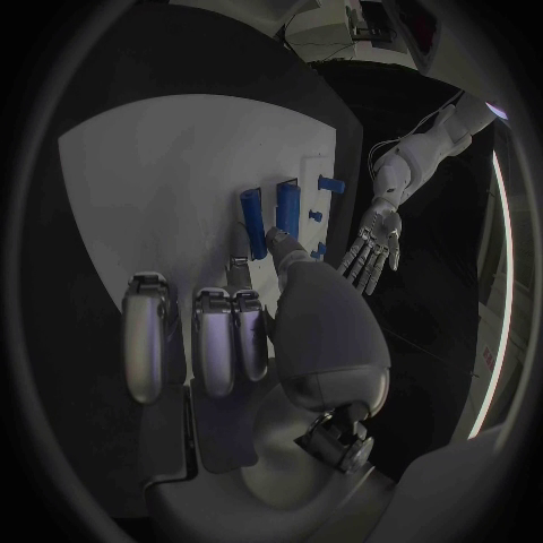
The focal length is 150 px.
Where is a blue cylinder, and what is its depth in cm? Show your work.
Location: (287, 215)
Edges: (276, 210), (299, 211)
Apparent size = √((299 - 276)² + (211 - 210)²) = 23 px
True size ≈ 2.4 cm
Distance from the camera = focal length · true size / apparent size = 150 · 2.4 / 23 = 15.7 cm
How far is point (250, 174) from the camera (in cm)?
13.6
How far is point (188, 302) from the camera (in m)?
0.12
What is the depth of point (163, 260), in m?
0.10
